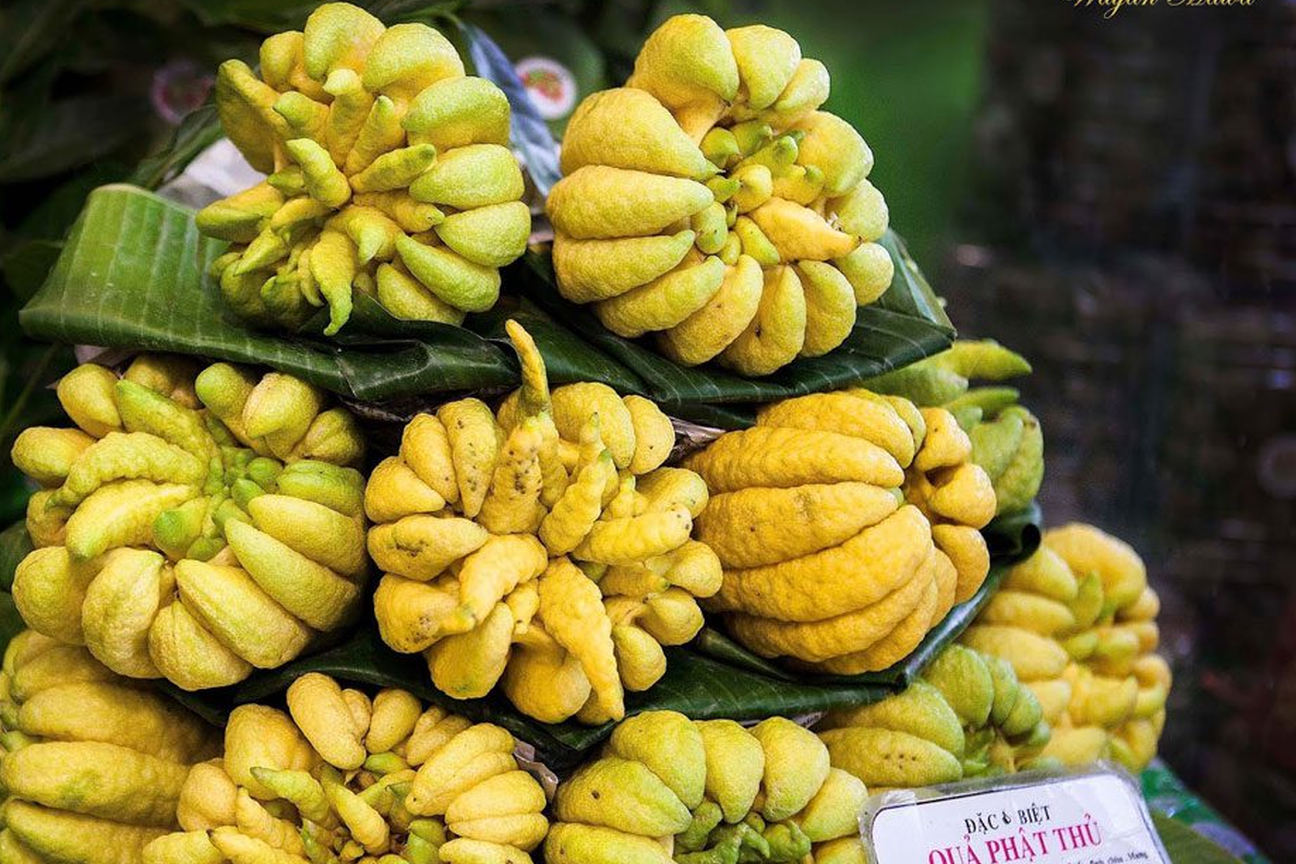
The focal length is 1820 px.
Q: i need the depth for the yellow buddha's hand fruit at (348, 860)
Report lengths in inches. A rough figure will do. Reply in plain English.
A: Relative to the camera, the yellow buddha's hand fruit at (348, 860) sits at a depth of 27 inches.
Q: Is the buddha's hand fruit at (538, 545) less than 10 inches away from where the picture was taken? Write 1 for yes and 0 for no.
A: 0
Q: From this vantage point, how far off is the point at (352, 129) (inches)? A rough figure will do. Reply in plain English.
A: Seen from the camera, the point at (352, 129) lies at a depth of 28 inches.
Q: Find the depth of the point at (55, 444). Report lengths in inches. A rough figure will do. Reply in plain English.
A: The range from the camera to the point at (55, 444) is 28 inches.
